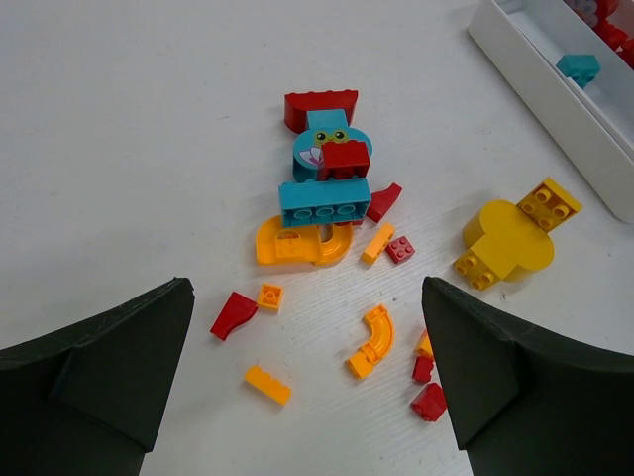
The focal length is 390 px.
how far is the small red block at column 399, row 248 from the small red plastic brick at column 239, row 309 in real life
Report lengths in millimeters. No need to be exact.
The distance is about 129 millimetres.
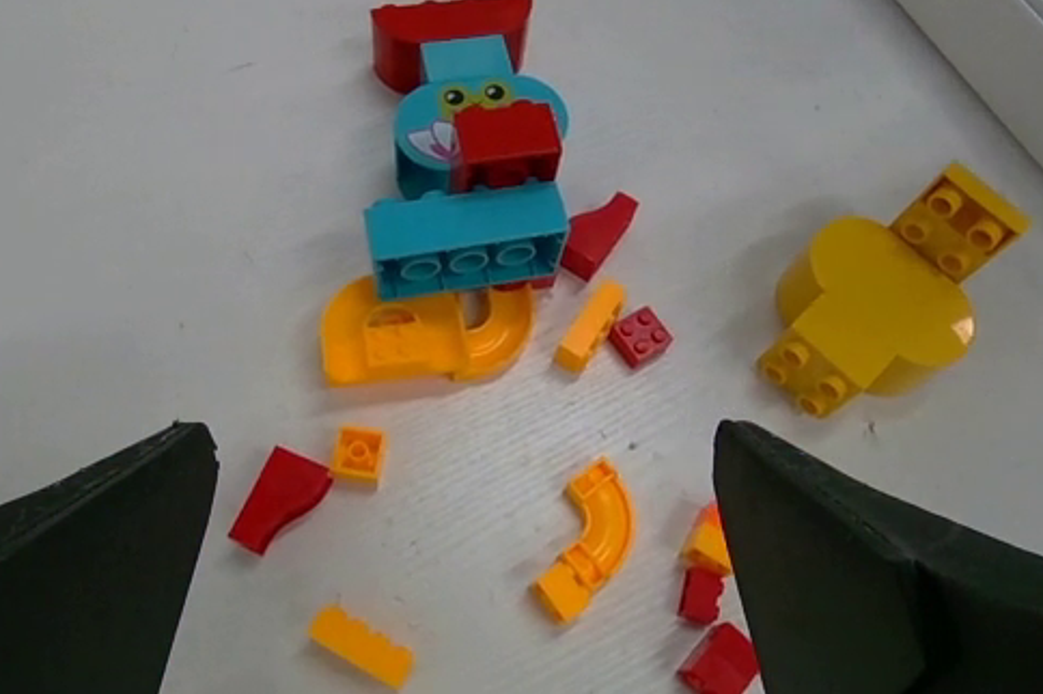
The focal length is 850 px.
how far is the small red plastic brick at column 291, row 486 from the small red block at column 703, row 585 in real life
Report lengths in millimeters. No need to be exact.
The distance is about 134 millimetres.
